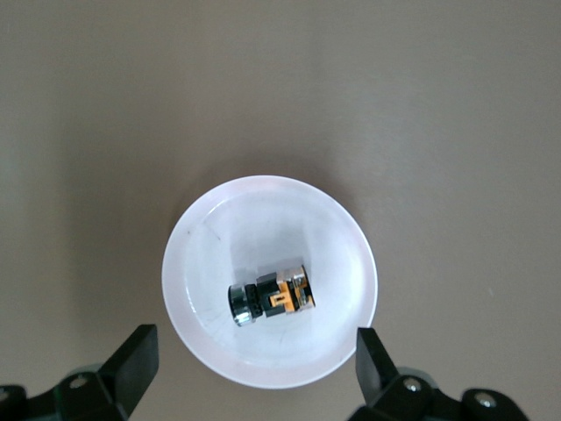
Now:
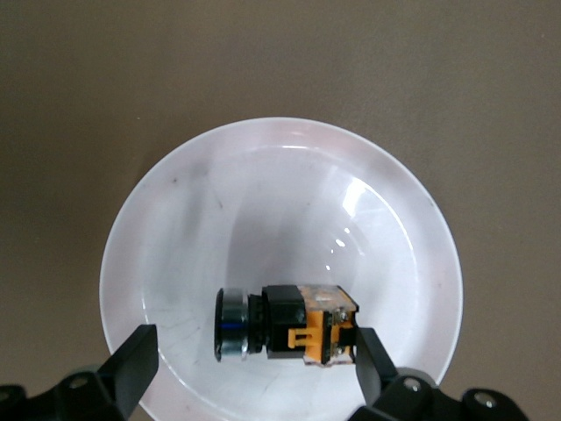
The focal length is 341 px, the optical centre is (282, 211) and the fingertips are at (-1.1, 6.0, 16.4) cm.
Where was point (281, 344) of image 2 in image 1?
[268, 306]
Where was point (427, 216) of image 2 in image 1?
[337, 209]
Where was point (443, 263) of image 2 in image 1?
[357, 233]
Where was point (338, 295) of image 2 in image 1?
[299, 270]
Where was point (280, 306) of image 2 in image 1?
[262, 285]
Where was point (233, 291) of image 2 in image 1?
[236, 285]
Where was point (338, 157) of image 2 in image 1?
[275, 190]
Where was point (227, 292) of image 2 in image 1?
[233, 287]
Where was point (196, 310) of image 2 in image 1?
[225, 304]
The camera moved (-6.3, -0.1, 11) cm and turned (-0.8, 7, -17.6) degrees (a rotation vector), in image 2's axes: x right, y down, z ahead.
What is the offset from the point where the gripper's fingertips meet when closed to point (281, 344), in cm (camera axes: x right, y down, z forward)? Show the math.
Same point in image 1: (268, 306)
Lens distortion: small
Without the rotation = (268, 306) rotated by (0.8, -7, 17.6) degrees = (199, 287)
Parallax in x = 199 − 281 = -82 px
Pixels from centre = 199 − 282 = -83 px
Depth = (focal length × move right − pixels from centre × move ahead) / parallax = (341 × (-6.3) − (-83) × 11) / (-82) = (-2148.3 − (-913)) / (-82) = -1235.3 / (-82) = 15.1 cm
Right of the camera = (x − centre x) × depth / focal length = (281 − 282) × 15.1 / 341 = 0.0 cm
Down from the camera = (y − centre y) × depth / focal length = (344 − 211) × 15.1 / 341 = 5.9 cm
Offset = (right, down, depth) − fingertips = (0.0, 5.9, 15.1) − (-1.1, 6.0, 16.4) = (1.1, -0.1, -1.3) cm
Between the fingers? yes
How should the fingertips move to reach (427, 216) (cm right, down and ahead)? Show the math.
Same point in image 1: (337, 209)
Lens distortion: small
Without the rotation = (337, 209) rotated by (0.8, -7, 17.6) degrees = (294, 215)
Parallax in x = 294 − 427 = -133 px
Pixels from centre = 294 − 282 = 12 px
Depth = (focal length × move right − pixels from centre × move ahead) / parallax = (341 × (-6.3) − 12 × 11) / (-133) = (-2148.3 − 132) / (-133) = -2280.3 / (-133) = 17.1 cm
Right of the camera = (x − centre x) × depth / focal length = (427 − 282) × 17.1 / 341 = 7.3 cm
Down from the camera = (y − centre y) × depth / focal length = (216 − 211) × 17.1 / 341 = 0.3 cm
Offset = (right, down, depth) − fingertips = (7.3, 0.3, 17.1) − (-1.1, 6.0, 16.4) = (8.4, -5.7, 0.7) cm
Between the fingers? no
